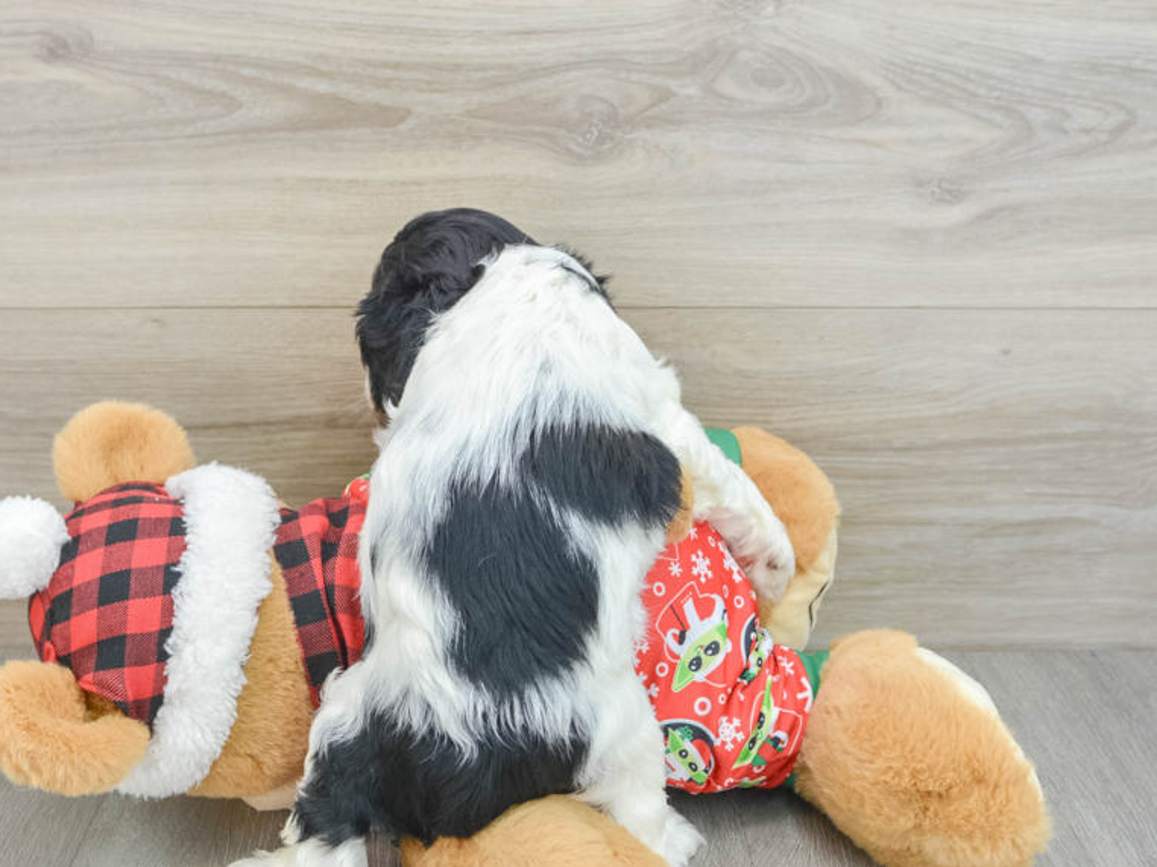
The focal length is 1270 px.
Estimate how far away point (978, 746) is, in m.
0.55
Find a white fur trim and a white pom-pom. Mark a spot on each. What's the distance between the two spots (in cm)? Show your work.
White fur trim: at (208, 623), depth ≈ 53.4 cm
White pom-pom: at (15, 547), depth ≈ 53.4 cm
Offset in the image plane ≈ 8.7 cm
Depth offset = 53.4 - 53.4 = 0.0 cm
Straight-line distance = √(offset in the image plane² + depth offset²) = √(8.7² + 0.0²) = 8.7 cm
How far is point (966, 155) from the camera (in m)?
0.65
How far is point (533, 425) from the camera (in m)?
0.49
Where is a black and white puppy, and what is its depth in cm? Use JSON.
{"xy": [501, 562], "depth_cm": 48.8}
